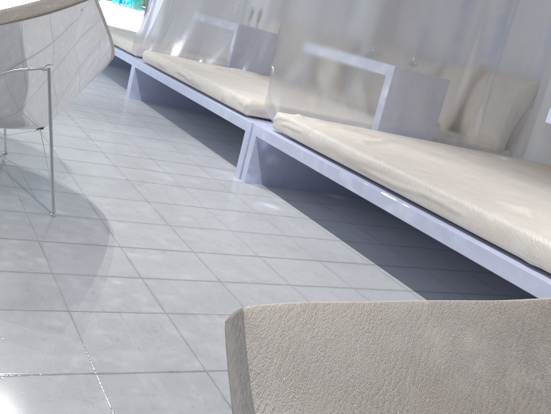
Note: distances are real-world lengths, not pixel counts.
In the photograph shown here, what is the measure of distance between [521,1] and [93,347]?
136 inches

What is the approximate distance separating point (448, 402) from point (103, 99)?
4.61 metres

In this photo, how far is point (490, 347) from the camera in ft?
2.97

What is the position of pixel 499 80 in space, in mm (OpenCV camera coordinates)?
(1364, -771, 4231)

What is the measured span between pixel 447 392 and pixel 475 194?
168 cm

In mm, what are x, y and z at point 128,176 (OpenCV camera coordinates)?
(-650, -136, 3142)

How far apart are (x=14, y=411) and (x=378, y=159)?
5.71ft

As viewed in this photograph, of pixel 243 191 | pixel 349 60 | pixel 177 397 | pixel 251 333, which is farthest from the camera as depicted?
pixel 349 60

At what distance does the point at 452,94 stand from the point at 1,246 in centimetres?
289

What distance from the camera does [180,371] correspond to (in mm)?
1583

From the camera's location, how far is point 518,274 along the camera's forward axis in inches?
79.2

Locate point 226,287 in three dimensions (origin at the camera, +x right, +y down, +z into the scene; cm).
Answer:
(-15, 24, 214)

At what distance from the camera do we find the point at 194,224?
2.68 m

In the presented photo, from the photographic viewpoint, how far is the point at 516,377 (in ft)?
2.93

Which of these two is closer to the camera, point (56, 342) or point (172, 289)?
point (56, 342)

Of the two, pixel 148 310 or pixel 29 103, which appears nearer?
pixel 148 310

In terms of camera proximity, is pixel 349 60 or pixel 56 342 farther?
pixel 349 60

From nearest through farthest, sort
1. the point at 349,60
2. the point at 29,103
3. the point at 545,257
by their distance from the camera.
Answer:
the point at 545,257 → the point at 29,103 → the point at 349,60

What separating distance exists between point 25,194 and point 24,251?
558mm

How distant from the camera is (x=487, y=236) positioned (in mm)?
2163

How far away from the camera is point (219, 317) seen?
1916mm

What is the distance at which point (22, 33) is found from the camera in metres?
2.18

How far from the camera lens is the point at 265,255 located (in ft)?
8.29
